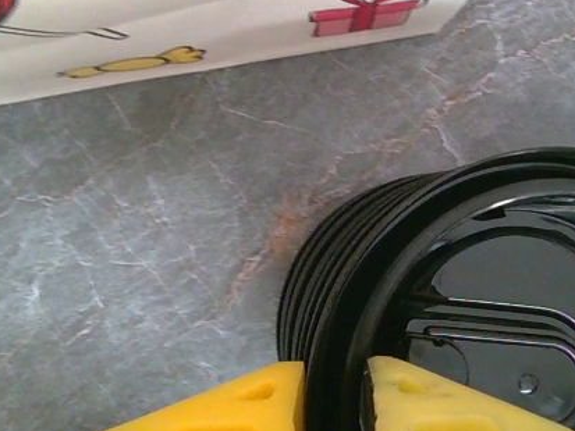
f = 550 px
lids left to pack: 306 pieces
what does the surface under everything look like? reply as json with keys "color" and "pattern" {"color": "grey", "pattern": "marble-like veins"}
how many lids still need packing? 306 pieces
What's farther from the viewpoint: the spot at pixel <22, 156> or the point at <531, 330>? spot at pixel <22, 156>
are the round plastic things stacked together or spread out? stacked together
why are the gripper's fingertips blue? they aren't blue, the gripper's fingertips are yellow.
